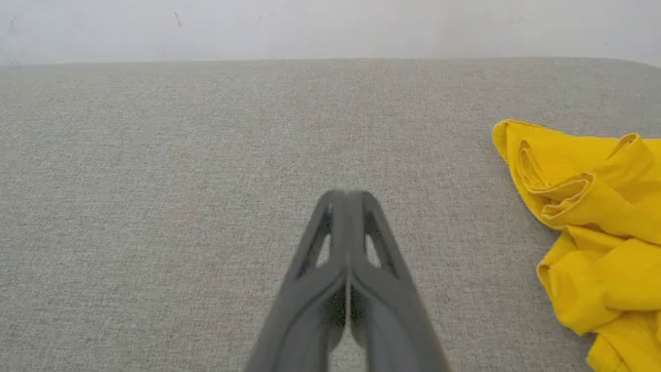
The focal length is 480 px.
- Tell me if the spot at x=584, y=347 is nearer to the camera than 300 mm.
- Yes
- Work out how much farther the spot at x=156, y=102 lies from the camera than the spot at x=84, y=316 does. Report lengths in mm.
- About 163 mm
- How far away does the spot at x=176, y=368 sit from the point where this was shot (mm)?
- About 221 mm
